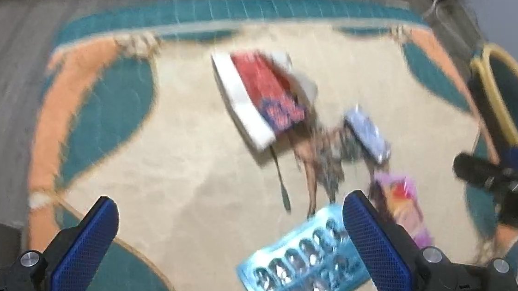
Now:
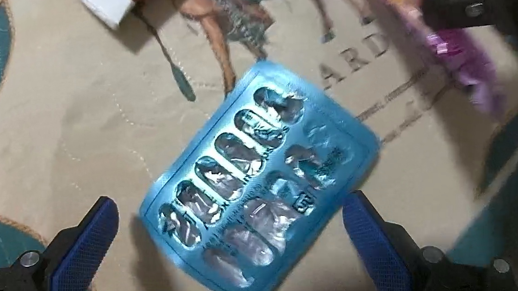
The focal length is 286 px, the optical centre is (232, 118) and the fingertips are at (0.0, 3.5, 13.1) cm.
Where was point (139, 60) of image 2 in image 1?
[261, 172]
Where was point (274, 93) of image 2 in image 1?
[336, 224]
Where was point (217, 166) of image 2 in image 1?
[297, 254]
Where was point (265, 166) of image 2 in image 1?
[322, 261]
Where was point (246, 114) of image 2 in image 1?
[319, 231]
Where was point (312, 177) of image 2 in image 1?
[342, 273]
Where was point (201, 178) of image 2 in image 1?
[286, 258]
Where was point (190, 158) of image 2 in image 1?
[283, 246]
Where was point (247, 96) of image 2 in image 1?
[322, 222]
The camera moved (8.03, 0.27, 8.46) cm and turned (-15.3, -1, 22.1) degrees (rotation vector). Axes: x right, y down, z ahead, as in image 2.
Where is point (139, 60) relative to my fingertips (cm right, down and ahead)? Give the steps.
Match in image 1: (261, 172)
Lens distortion: small
Without the rotation = (261, 172) rotated by (15.3, 1, -22.1) degrees = (269, 81)
Parallax in x = 269 - 139 = 130 px
Pixels from centre = 269 - 232 = 37 px
Depth = (focal length · move right - pixels from centre · move ahead) / parallax = (286 · 8.03 - 37 · 8.46) / 130 = (2296.58 - 313.02) / 130 = 1983.56 / 130 = 15.3 cm
Right of the camera ≈ -5.3 cm
Down from the camera ≈ -3.3 cm
Offset = (right, down, depth) - fingertips = (-5.3, -3.3, 15.3) - (0.0, 3.5, 13.1) = (-5.3, -6.8, 2.2) cm
If I closed now, would that point be between the fingertips? no
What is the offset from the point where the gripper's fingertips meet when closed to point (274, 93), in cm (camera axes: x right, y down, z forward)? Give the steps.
Match in image 1: (336, 224)
Lens distortion: too large to triangulate
Depth by eye ≈ 12.3 cm
Right of the camera = (x - centre x) · depth / focal length = (274 - 232) · 12.3 / 286 = 1.8 cm
Down from the camera = (y - centre y) · depth / focal length = (93 - 118) · 12.3 / 286 = -1.1 cm
Offset = (right, down, depth) - fingertips = (1.8, -1.1, 12.3) - (0.0, 3.5, 13.1) = (1.8, -4.6, -0.8) cm
If I closed now, would that point be between the fingertips? no
